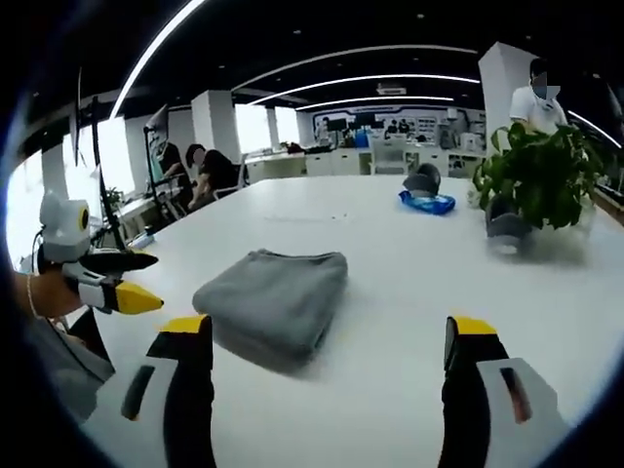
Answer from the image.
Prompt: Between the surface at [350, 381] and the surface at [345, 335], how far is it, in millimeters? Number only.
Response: 62

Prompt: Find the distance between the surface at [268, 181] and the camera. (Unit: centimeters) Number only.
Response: 119.7

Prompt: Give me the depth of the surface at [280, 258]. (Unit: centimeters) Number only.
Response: 32.2

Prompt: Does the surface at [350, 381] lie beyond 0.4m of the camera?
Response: no

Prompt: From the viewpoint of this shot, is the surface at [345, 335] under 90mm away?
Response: no

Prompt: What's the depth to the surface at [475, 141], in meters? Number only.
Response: 2.491

